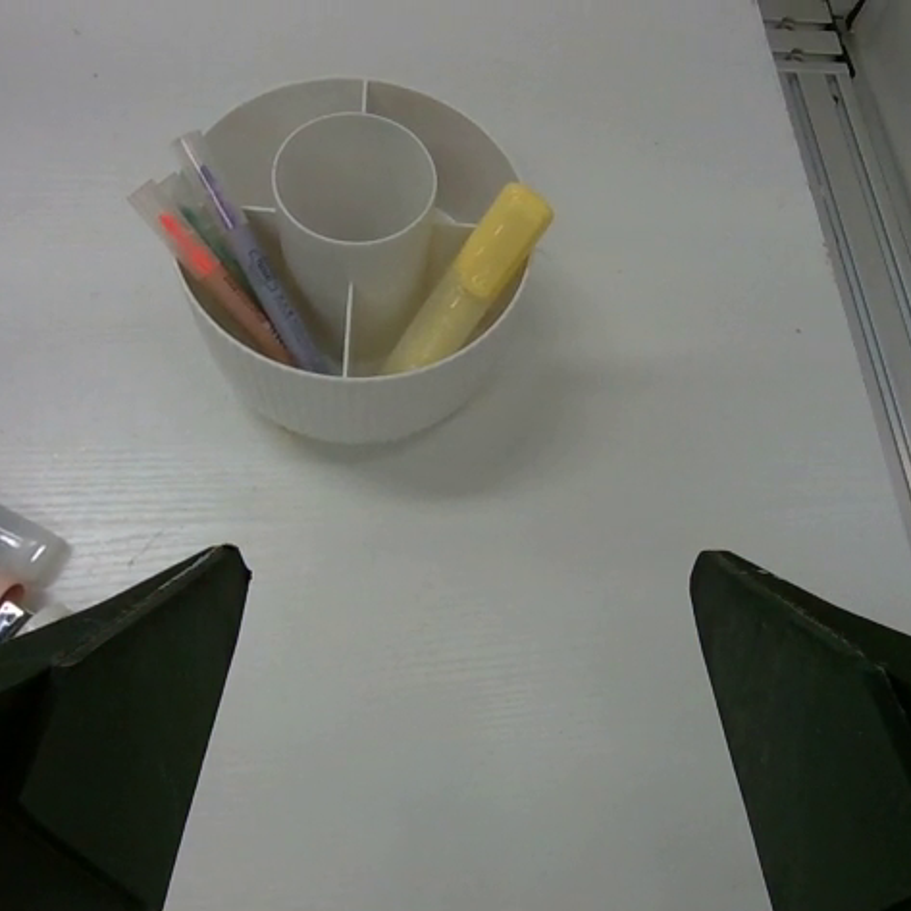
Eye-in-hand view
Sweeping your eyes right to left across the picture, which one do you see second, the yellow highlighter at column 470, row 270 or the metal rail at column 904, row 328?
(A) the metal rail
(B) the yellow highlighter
(B)
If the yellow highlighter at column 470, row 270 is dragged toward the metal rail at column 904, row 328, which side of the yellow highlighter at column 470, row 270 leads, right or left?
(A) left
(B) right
(B)
